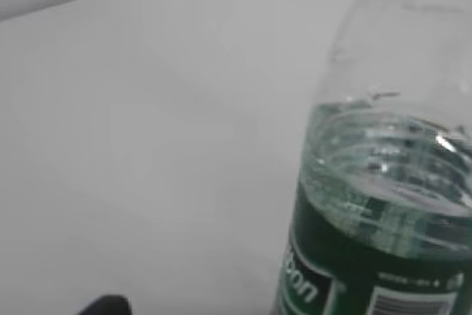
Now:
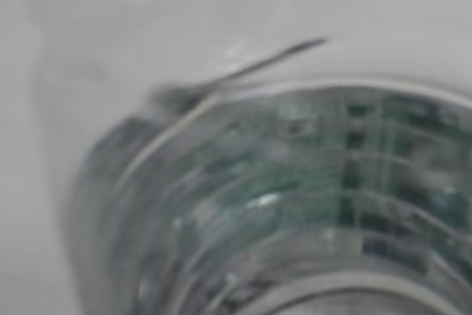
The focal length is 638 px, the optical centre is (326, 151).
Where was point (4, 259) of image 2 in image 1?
[271, 190]
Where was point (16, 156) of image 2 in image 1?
[276, 136]
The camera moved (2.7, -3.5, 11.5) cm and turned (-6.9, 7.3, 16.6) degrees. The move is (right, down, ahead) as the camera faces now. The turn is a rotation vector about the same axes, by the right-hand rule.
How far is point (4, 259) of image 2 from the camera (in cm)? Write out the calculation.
Same point in image 1: (271, 190)
Lens distortion: small
Without the rotation = (271, 190) rotated by (6.9, -7.3, -16.6) degrees = (192, 140)
Disparity in x = 192 - 4 = 188 px
Pixels from centre = 192 - 326 = -134 px
Depth = (focal length * move right - pixels from centre * move ahead) / disparity = (638 * 2.7 - (-134) * 11.5) / 188 = (1722.6 - (-1541)) / 188 = 3263.6 / 188 = 17.4 cm
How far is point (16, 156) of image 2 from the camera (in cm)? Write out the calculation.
Same point in image 1: (276, 136)
Lens distortion: small
Without the rotation = (276, 136) rotated by (6.9, -7.3, -16.6) degrees = (180, 86)
Disparity in x = 180 - 16 = 164 px
Pixels from centre = 180 - 326 = -146 px
Depth = (focal length * move right - pixels from centre * move ahead) / disparity = (638 * 2.7 - (-146) * 11.5) / 164 = (1722.6 - (-1679)) / 164 = 3401.6 / 164 = 20.7 cm
